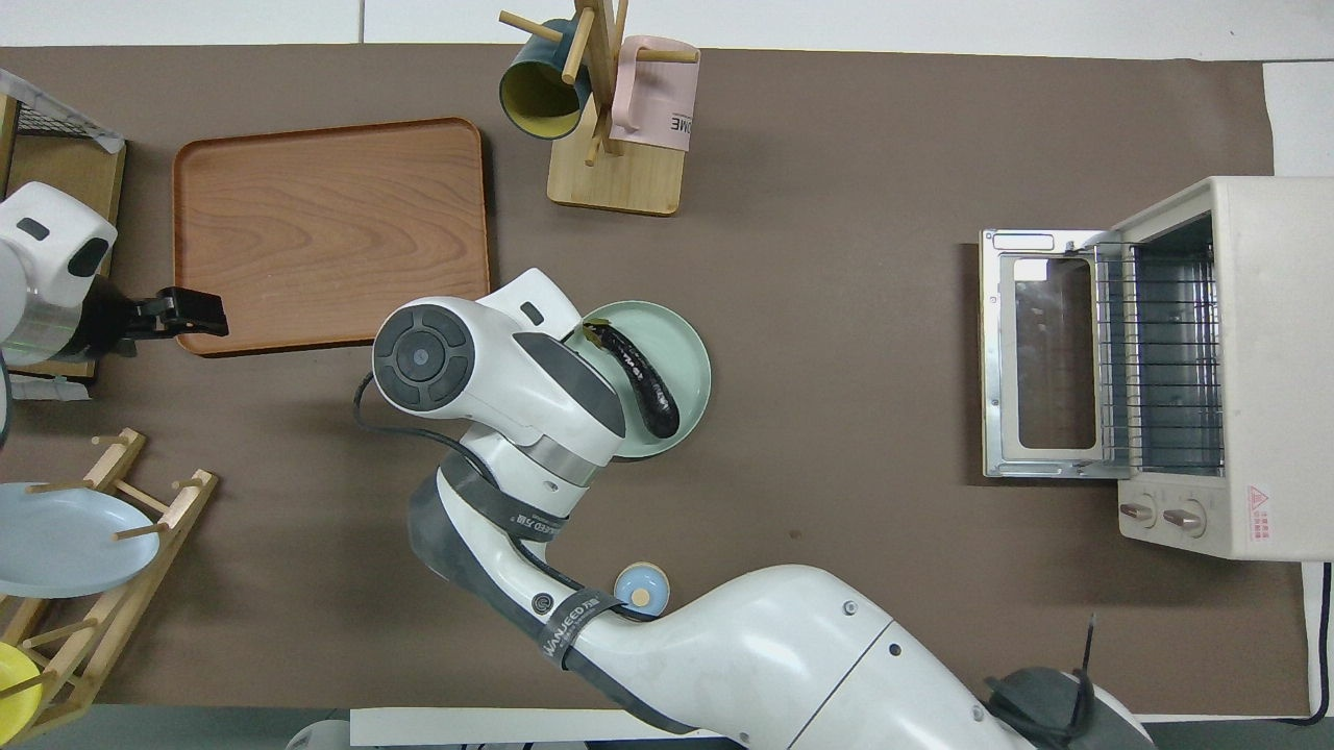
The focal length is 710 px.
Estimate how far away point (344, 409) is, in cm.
84.2
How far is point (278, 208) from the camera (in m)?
0.864
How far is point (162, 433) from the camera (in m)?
0.844
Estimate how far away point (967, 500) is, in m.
0.841
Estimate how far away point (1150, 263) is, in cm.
82.9
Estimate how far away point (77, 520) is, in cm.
78.5
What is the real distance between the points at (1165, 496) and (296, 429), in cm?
95.9
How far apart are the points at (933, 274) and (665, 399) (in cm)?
36.2
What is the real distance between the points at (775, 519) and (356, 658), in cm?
50.7
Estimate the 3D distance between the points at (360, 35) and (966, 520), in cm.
94.5
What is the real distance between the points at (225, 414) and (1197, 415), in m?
1.133
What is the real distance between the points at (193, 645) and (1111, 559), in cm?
106.9
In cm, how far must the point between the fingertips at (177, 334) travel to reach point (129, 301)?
11.6
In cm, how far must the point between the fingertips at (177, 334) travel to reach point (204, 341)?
17.4
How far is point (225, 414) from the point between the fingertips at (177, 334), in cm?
18.3
